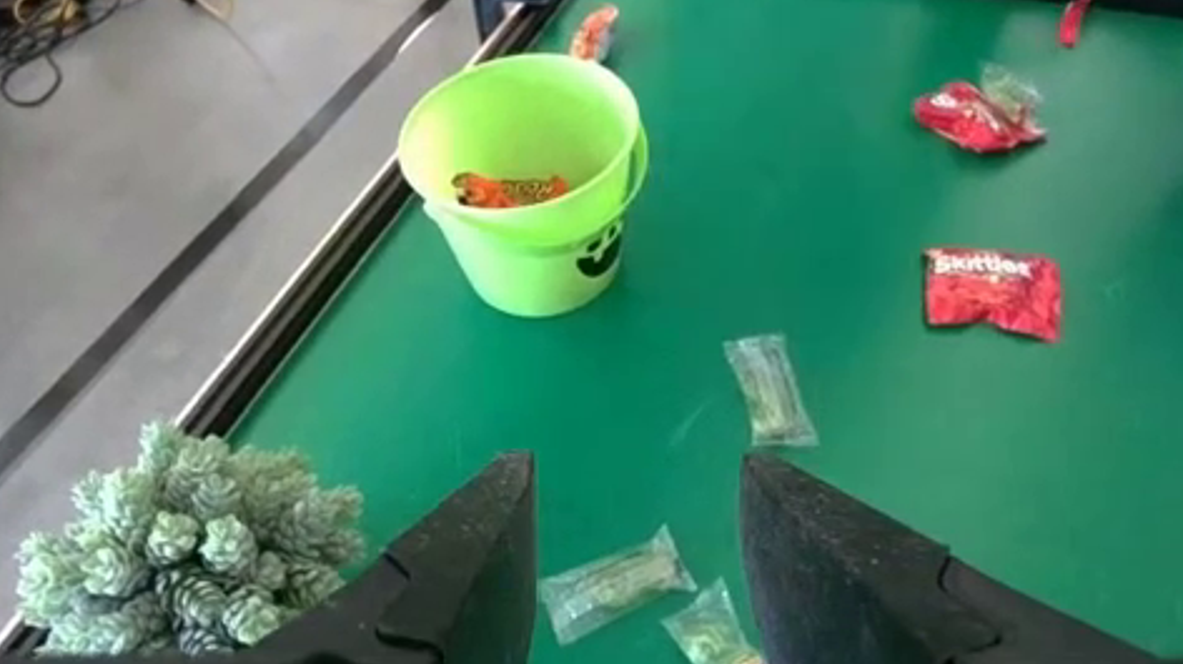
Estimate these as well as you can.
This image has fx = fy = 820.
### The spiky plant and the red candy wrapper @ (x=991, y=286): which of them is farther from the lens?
red candy wrapper

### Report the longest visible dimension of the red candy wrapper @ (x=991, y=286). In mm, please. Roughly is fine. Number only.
81

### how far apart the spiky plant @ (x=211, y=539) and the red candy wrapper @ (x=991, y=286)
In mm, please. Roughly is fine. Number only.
464

